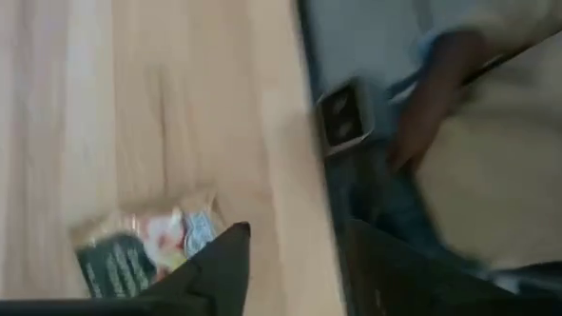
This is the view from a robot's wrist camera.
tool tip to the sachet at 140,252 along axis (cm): 4.9
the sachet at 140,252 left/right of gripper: left
